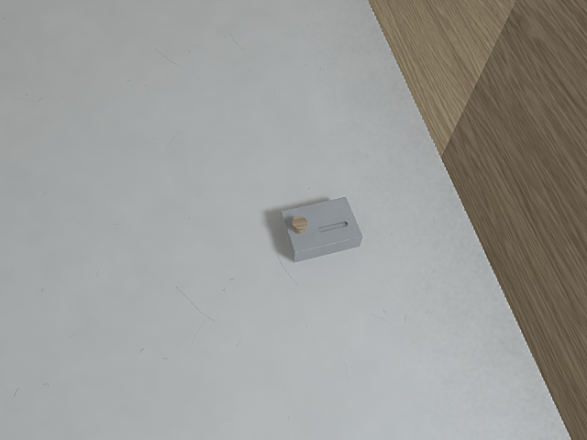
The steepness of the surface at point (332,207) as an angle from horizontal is 0 deg.
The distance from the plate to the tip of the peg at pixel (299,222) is 0.01 m.
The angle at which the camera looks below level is 58 deg.
